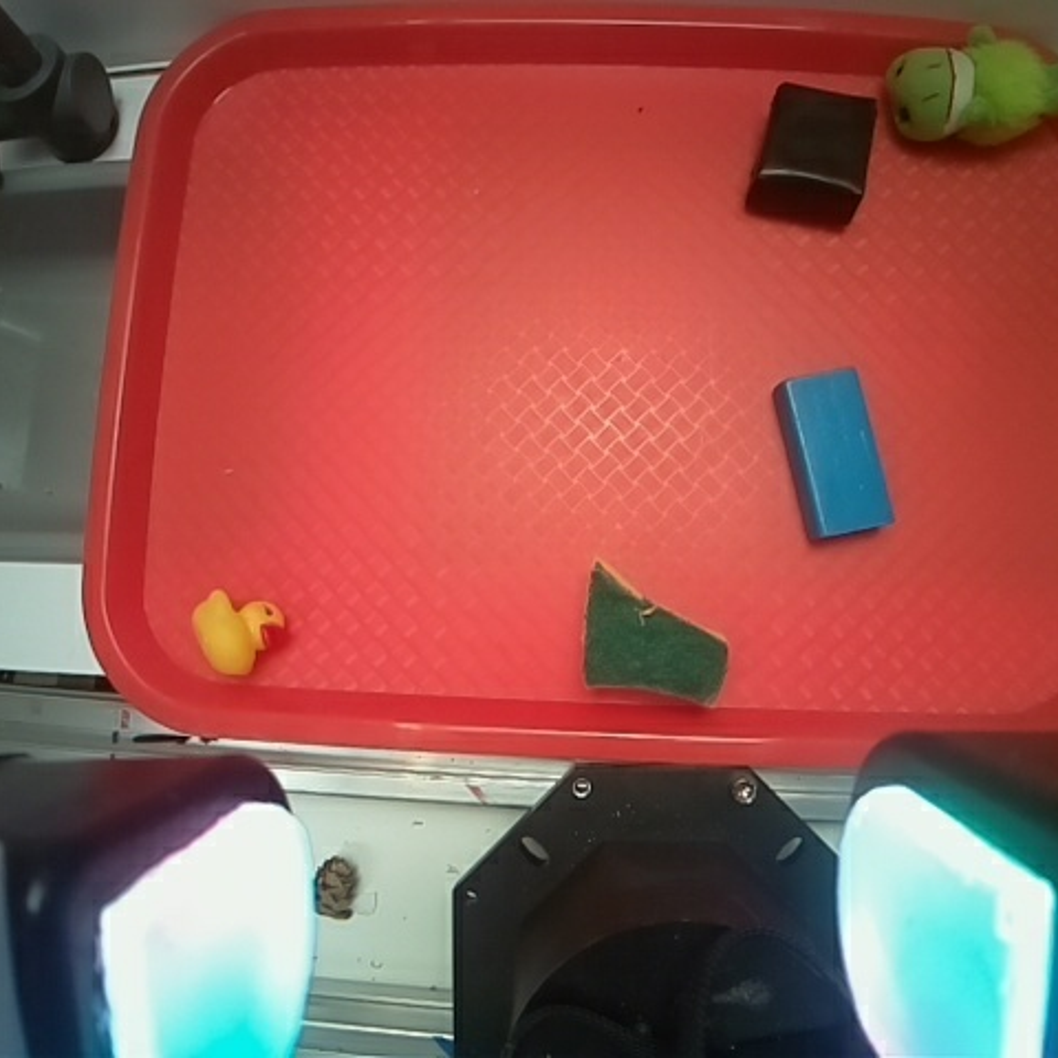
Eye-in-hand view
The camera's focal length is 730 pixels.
Seen from the camera, the black block located at 812,153 lies at a depth of 293 mm.
Measured across, the black block located at 812,153 comes to 44 mm.
From where the picture was taken, the green plush toy is about 286 mm away.
Going straight from the black block located at 812,153 to the red tray located at 609,732 covers 249 mm.
From the viewpoint of this photo, the blue block located at 834,452 is 284 mm away.
